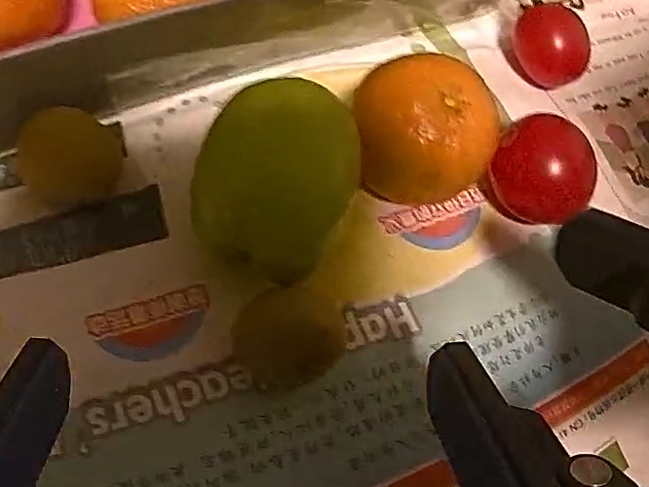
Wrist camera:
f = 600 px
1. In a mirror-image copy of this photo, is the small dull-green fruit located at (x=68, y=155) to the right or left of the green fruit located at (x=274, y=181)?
right
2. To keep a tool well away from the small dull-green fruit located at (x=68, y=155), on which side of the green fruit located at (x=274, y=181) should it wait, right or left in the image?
right
